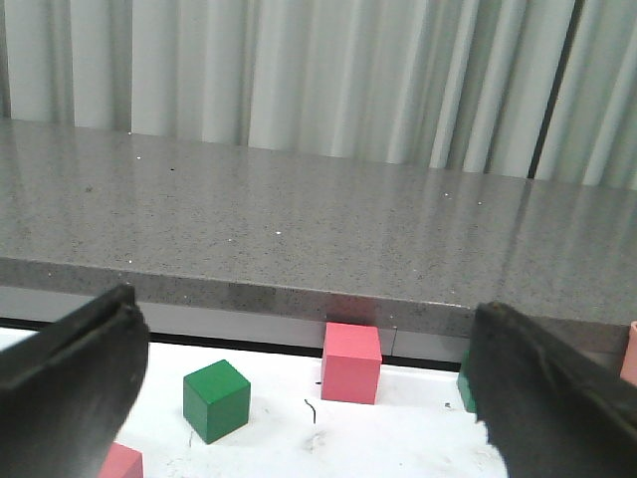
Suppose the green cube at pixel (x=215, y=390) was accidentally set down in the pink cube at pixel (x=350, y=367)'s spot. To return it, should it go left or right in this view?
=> Left
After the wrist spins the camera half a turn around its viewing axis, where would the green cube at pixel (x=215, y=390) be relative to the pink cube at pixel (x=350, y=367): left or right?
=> Right
